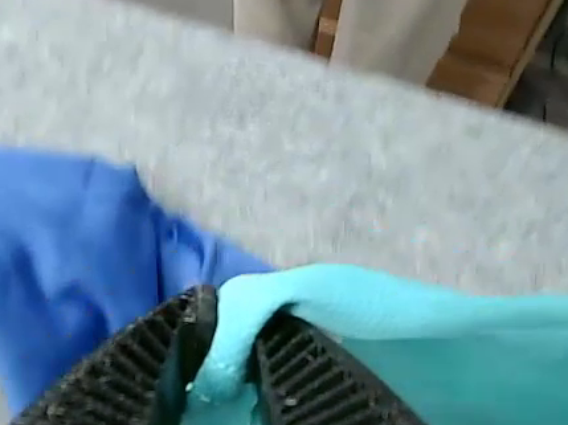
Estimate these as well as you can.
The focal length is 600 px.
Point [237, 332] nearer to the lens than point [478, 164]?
Yes.
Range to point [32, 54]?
40.7 cm.
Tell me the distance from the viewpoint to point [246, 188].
35.2 cm.
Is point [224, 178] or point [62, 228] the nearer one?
Point [62, 228].
